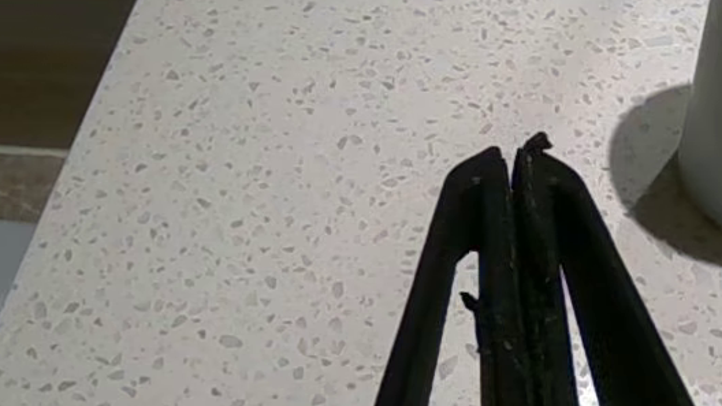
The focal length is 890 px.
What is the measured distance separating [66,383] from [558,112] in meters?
0.187

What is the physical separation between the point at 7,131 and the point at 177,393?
1.535 ft

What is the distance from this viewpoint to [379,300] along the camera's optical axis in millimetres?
283

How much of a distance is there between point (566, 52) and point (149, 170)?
15.9 cm

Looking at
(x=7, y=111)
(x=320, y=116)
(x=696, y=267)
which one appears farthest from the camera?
(x=7, y=111)

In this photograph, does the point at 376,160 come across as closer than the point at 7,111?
Yes

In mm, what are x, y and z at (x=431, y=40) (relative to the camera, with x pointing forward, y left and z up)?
(345, -28, 63)

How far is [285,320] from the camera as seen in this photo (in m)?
0.282

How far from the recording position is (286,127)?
326mm

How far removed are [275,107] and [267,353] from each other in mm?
99

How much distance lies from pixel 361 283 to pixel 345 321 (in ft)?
0.047

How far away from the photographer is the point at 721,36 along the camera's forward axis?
246 mm

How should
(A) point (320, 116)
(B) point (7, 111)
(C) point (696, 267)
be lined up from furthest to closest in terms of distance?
(B) point (7, 111) > (A) point (320, 116) > (C) point (696, 267)

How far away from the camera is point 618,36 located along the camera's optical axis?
33.8 cm

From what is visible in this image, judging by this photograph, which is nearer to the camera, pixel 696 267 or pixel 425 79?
pixel 696 267

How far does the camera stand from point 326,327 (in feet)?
0.913

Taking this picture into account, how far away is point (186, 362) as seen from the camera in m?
0.277

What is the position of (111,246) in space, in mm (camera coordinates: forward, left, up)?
(305, 82, -15)

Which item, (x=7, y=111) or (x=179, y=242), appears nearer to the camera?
(x=179, y=242)

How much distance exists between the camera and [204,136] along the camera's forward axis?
0.328 meters

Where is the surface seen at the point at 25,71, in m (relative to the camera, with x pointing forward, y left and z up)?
(0.624, 0.223, 0.088)

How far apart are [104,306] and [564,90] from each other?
6.92 inches

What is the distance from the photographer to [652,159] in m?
0.302
